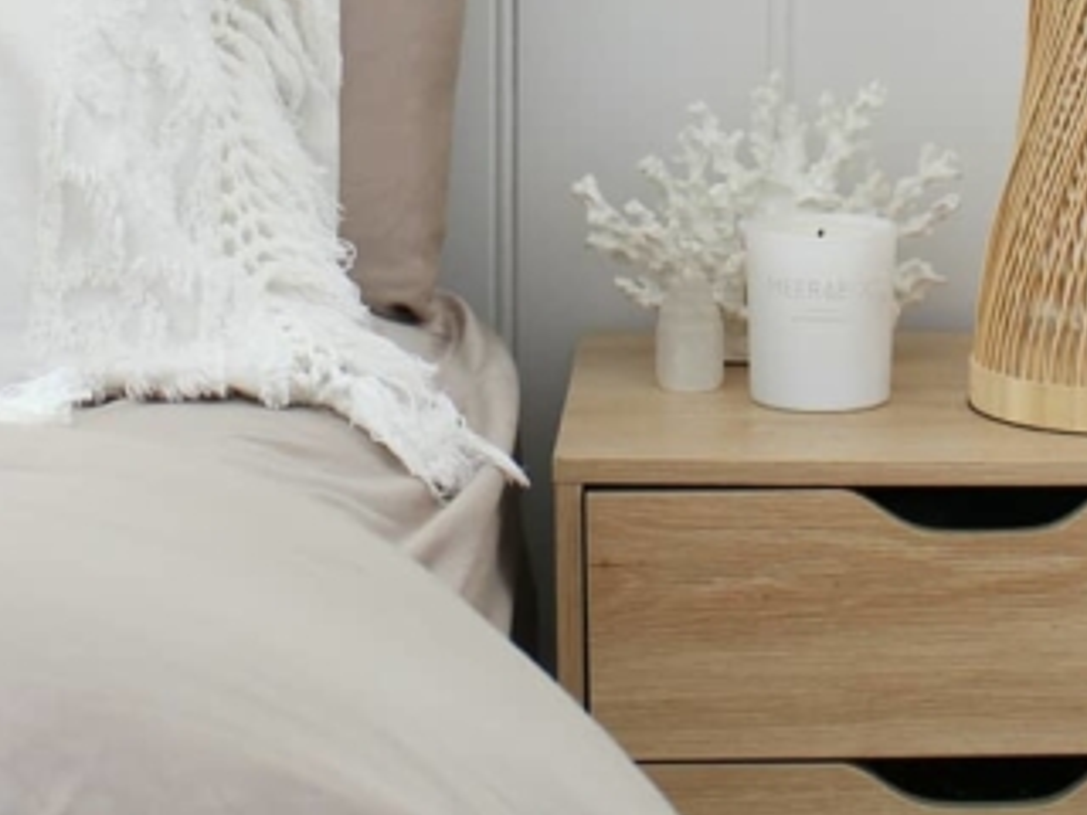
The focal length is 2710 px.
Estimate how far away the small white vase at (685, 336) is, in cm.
163.3
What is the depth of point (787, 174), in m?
1.673
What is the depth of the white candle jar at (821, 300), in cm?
157.0
